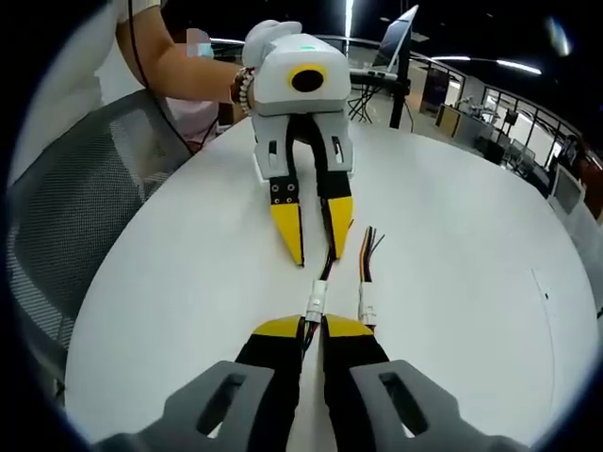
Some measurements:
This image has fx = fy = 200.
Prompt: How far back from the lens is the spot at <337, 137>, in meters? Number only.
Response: 0.156

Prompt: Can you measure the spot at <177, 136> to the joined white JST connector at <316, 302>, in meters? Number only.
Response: 0.340

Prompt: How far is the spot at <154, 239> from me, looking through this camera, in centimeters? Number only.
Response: 16.5

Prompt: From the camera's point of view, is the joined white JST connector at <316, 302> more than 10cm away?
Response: yes

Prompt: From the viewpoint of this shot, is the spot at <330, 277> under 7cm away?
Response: no

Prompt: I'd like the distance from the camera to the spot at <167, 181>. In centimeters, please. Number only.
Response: 24.6

